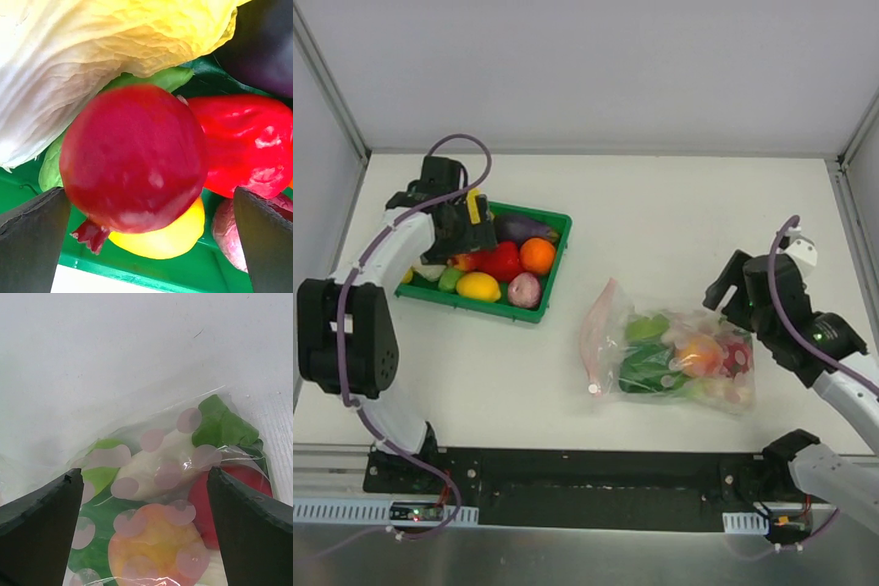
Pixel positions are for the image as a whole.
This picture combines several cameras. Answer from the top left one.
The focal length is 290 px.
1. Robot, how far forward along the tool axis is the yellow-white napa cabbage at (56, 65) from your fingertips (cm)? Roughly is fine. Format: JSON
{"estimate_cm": 3}
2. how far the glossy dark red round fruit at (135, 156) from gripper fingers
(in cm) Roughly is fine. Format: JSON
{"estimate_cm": 4}
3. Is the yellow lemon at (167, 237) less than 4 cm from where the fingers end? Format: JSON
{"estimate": false}
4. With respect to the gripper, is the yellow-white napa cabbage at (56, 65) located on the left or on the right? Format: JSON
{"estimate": "left"}
